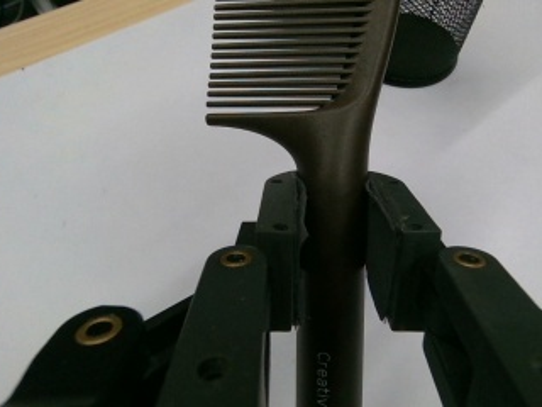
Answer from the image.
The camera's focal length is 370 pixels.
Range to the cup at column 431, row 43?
9.4 inches
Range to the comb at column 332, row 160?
3.8 inches
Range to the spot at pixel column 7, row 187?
8.6 inches
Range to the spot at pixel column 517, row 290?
2.3 inches
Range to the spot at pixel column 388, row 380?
6.0 inches
